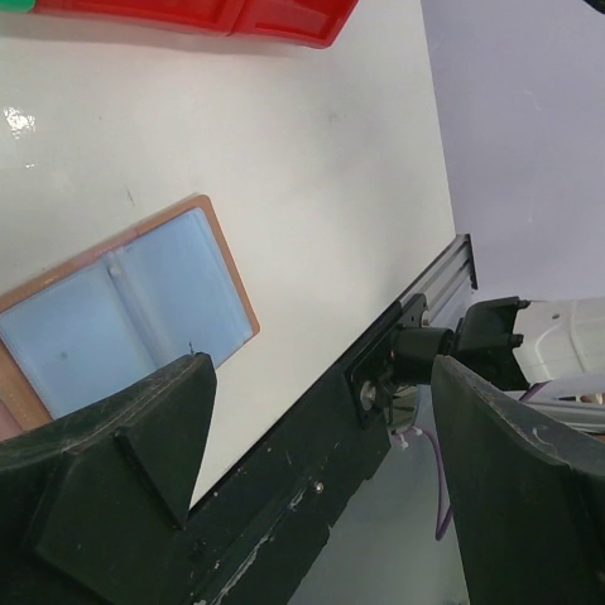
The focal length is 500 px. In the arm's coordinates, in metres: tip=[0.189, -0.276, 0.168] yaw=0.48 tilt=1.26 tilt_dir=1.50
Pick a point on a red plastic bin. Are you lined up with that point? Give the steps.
Red plastic bin: pixel (313, 23)
Spot straight below the gripper: (52, 348)
Gap right in the picture ≈ 0.161 m
Gap up in the picture ≈ 0.235 m
Picture right, in the arm's axes = (cos(yaw), sin(yaw)) = (cos(0.48), sin(0.48)) = (0.887, 0.462)
Picture up, in the arm's axes = (-sin(yaw), cos(yaw)) = (-0.462, 0.887)
Move = gap right × picture right + gap up × picture up = 0.161 × (0.887, 0.462) + 0.235 × (-0.462, 0.887) = (0.034, 0.283) m
New position = tip + move = (0.189, -0.276) + (0.034, 0.283) = (0.223, 0.007) m
Length of the move = √(0.034² + 0.283²) = 0.285 m
Lined up (within 0.02 m)? 0.285 ≥ 0.02, so no
